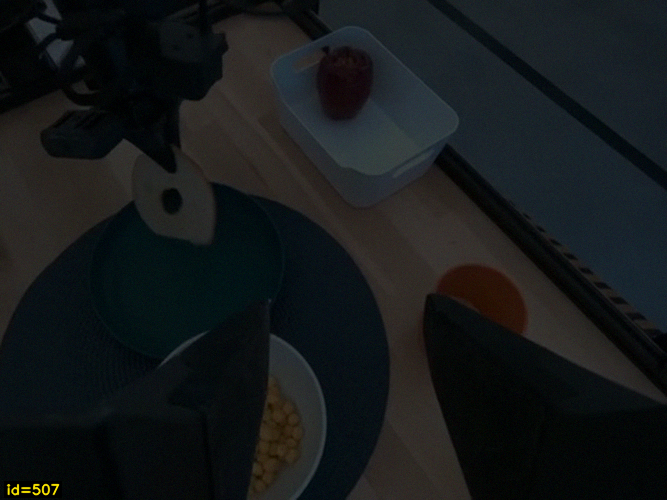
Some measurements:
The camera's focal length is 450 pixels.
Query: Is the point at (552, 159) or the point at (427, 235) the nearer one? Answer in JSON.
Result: {"answer": "point at (427, 235)"}
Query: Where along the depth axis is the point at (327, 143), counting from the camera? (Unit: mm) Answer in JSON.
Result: {"answer_mm": 562}
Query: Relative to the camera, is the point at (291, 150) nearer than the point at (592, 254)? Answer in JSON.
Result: {"answer": true}
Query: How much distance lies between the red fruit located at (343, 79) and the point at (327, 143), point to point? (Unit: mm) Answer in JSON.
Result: {"answer_mm": 79}
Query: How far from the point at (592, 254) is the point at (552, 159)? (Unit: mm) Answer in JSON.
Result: {"answer_mm": 381}
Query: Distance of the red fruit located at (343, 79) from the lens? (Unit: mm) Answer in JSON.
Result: {"answer_mm": 522}
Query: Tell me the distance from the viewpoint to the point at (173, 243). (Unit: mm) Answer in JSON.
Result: {"answer_mm": 477}
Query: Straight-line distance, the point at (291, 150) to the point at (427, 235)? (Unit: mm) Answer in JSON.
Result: {"answer_mm": 197}
